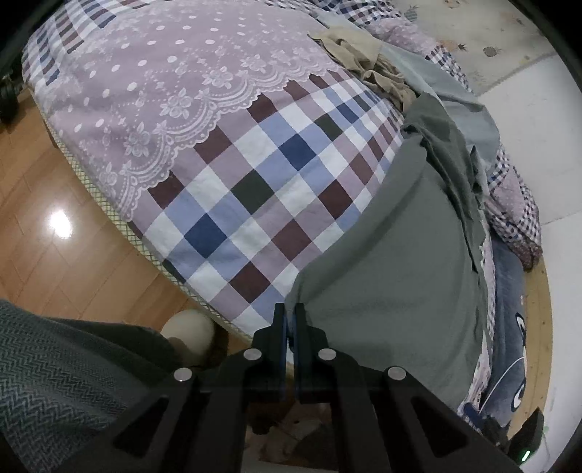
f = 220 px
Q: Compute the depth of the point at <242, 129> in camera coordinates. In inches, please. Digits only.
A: 6
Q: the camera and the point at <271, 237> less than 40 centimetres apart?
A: Yes
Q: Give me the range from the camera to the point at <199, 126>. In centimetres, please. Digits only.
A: 13
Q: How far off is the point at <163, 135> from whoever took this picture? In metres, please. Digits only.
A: 0.12
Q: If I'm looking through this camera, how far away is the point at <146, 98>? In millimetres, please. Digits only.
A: 111
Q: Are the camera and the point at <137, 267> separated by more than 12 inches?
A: Yes
